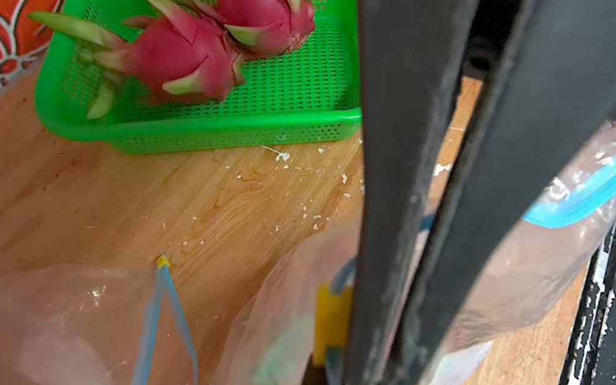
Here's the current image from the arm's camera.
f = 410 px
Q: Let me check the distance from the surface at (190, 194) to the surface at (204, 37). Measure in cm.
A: ~16.6cm
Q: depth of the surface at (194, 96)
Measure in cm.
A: ~46.6cm
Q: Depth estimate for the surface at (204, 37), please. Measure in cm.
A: ~44.3cm
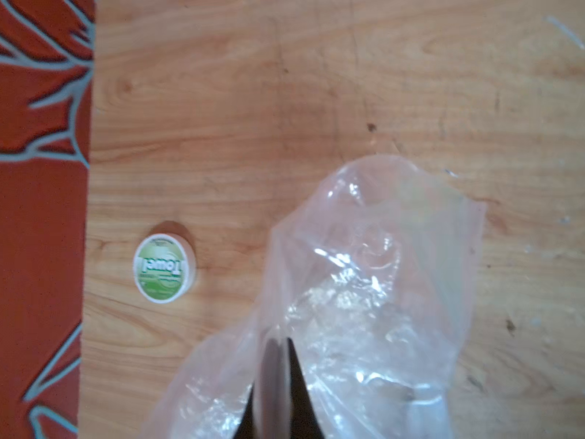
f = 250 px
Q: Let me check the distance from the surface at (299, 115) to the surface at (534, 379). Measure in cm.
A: ~18.9cm
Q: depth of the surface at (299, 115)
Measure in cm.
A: ~16.1cm
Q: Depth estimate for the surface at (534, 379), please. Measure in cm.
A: ~14.0cm
